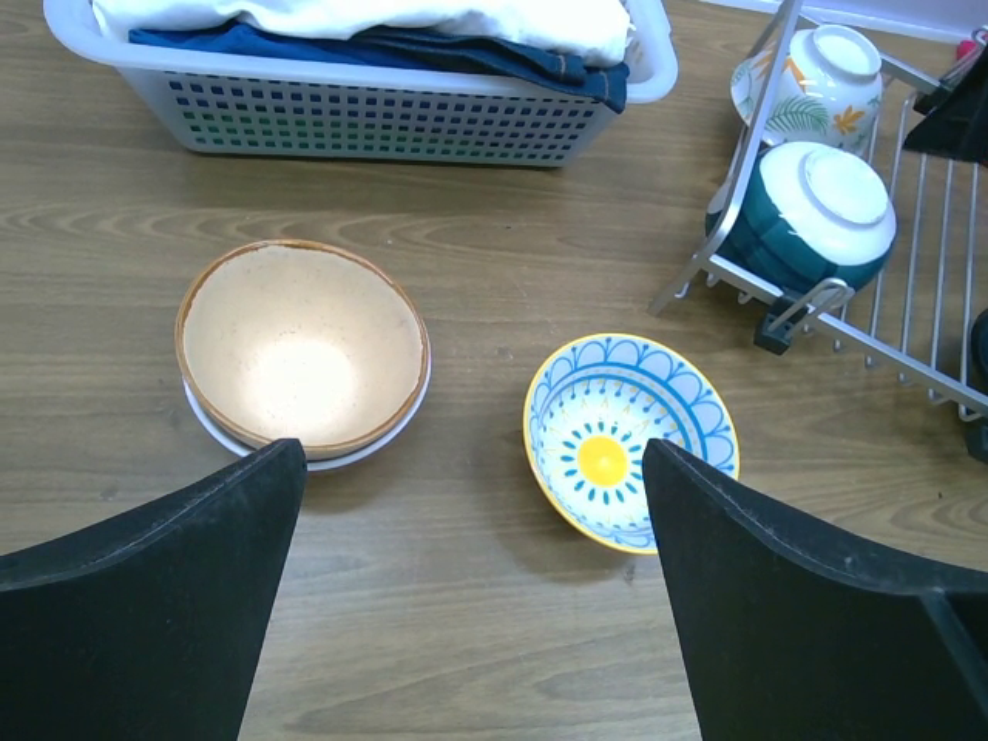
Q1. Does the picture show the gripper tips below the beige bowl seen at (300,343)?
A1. Yes

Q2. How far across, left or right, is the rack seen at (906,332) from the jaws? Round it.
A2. 13in right

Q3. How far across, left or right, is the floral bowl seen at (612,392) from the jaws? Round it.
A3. 3in right

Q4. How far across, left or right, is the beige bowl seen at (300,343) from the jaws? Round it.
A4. 4in left

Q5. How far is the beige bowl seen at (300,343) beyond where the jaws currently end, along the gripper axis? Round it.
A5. 6in

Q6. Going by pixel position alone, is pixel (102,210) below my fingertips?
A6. No

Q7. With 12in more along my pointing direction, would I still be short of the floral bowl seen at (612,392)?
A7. No

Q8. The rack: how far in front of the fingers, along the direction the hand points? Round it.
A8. 9in

